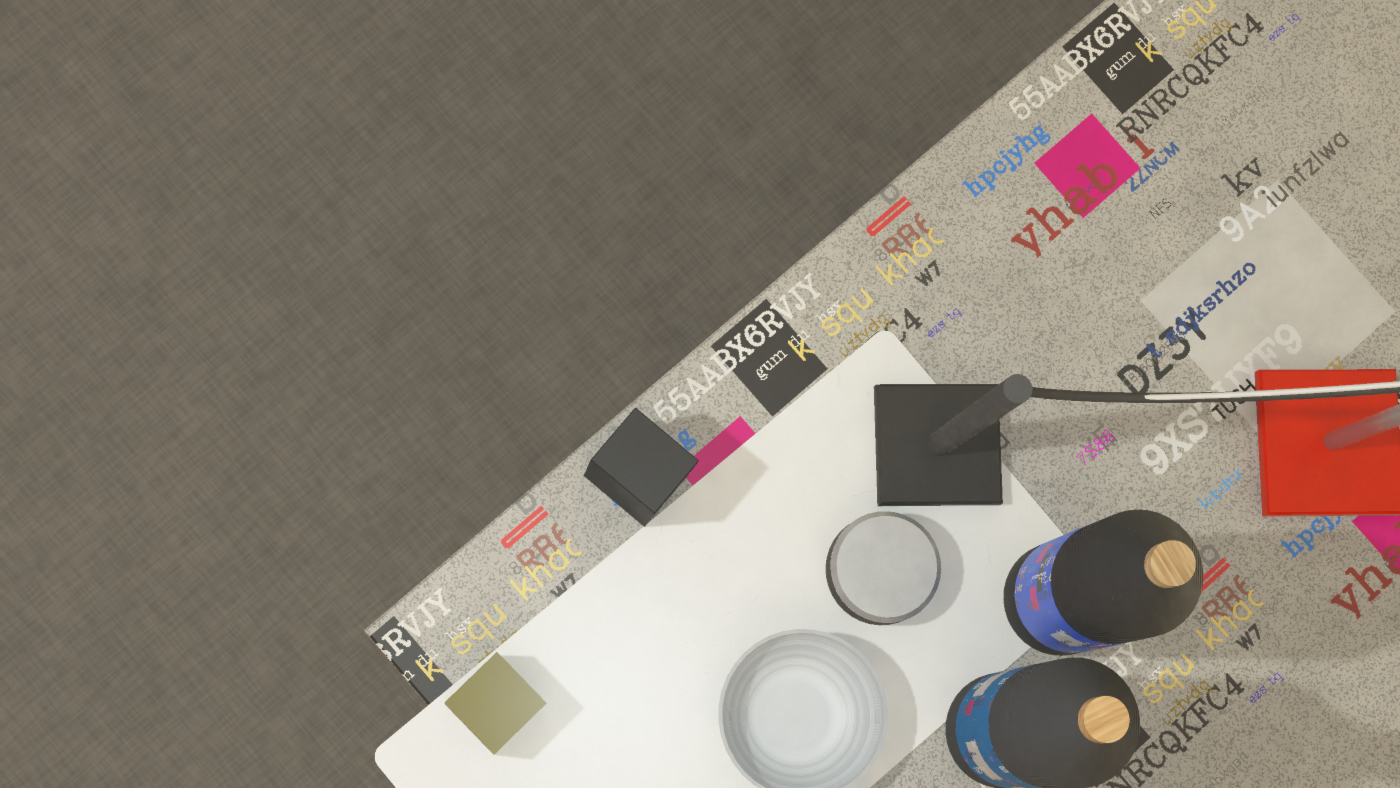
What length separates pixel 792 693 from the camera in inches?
74.86

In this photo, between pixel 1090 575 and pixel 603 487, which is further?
pixel 603 487

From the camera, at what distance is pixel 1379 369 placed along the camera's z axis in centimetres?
197.8

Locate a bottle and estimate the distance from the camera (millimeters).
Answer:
(1044, 726), 1658 millimeters

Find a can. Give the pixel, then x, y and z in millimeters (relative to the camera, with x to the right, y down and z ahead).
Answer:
[883,568], at (139, 132, 1892)

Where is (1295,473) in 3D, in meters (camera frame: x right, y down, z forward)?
(0.466, 0.062, 1.956)

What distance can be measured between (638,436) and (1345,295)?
59.8 centimetres

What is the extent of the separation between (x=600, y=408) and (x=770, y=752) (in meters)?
0.765

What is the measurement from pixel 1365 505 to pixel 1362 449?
4.4cm

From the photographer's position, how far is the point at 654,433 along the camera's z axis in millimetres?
1829

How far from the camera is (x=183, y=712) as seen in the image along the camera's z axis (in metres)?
2.507

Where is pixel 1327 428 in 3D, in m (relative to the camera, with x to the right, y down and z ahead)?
(0.493, 0.027, 1.964)

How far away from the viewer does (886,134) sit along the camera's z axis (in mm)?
2673

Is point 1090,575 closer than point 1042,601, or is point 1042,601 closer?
point 1090,575

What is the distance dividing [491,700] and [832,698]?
26.4 cm

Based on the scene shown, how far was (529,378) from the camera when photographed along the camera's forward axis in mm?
2594

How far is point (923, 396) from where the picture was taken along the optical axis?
6.352 ft

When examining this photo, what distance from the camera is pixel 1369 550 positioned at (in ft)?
6.462
